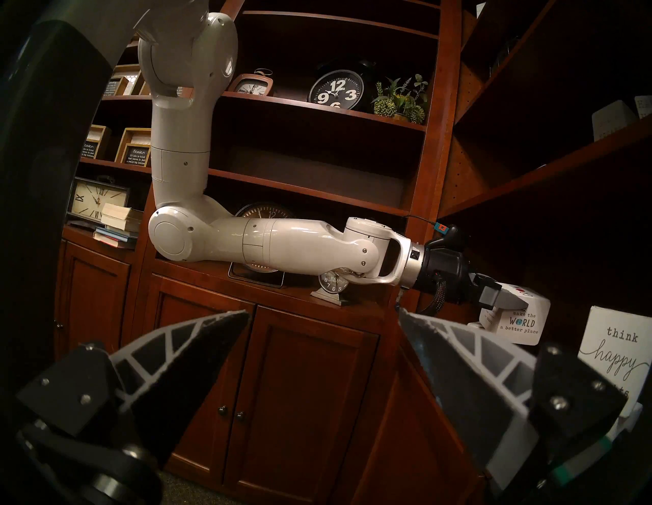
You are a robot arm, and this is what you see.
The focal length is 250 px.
In this picture, how far from the camera is the potted plant at (400,97)? Report lengths in millimetres. 758 millimeters
The black-faced clock at (335,89) vs the surface at (465,77): is the first one farther from the camera? Answer yes or no. Yes
How far off is the black-faced clock at (335,89) from the potted plant at (400,97)? Report lengths in millimetres. 233 millimeters
How far is the surface at (340,126) from where the picture was taken? Report lengths in millimetres. 766 millimeters
How far is it from the surface at (340,126) over to the surface at (416,255)? Report lengths in millimetres. 570 millimeters
